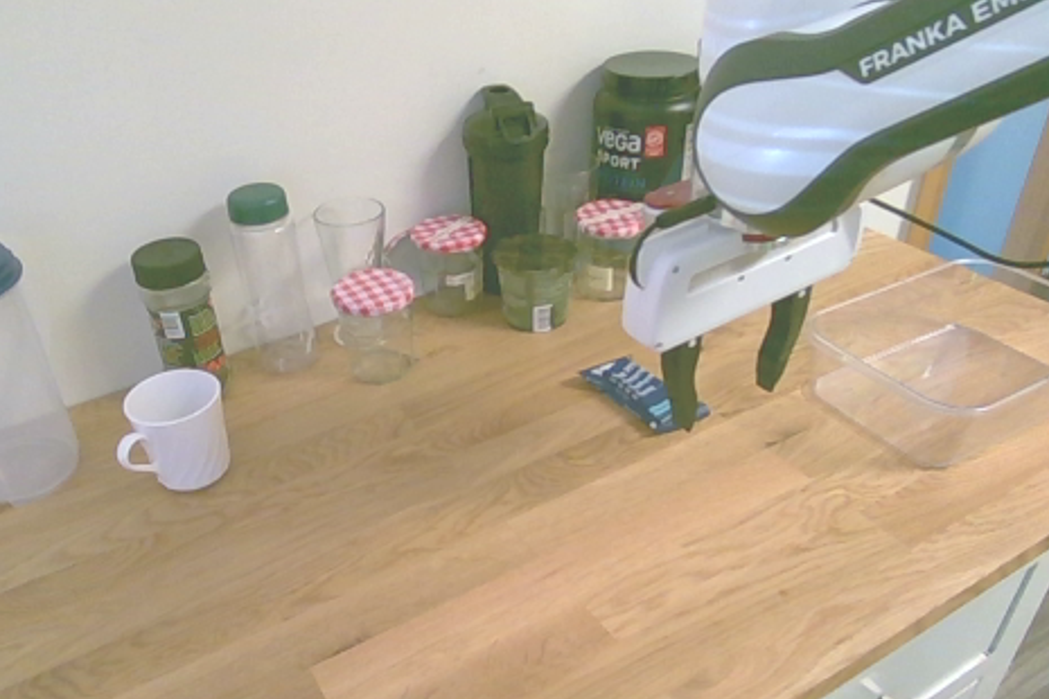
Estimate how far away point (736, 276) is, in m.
0.615
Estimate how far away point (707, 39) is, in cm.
54.1
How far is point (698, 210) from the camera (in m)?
0.582
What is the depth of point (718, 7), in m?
0.523
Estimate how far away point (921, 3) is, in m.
0.362
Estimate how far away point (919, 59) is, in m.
0.368
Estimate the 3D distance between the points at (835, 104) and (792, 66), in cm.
2.8
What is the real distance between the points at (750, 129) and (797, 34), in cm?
4.8
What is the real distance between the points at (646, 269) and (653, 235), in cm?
2.3
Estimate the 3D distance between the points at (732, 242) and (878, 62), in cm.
21.7
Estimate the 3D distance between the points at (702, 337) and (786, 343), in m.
0.099
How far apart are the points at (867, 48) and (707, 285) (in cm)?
23.3
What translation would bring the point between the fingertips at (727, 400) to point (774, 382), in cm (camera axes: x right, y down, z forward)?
3.9, -1.5, 0.3
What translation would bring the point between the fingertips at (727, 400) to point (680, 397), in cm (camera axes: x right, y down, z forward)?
-4.7, -0.1, -3.3
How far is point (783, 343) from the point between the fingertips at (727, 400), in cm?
6.1
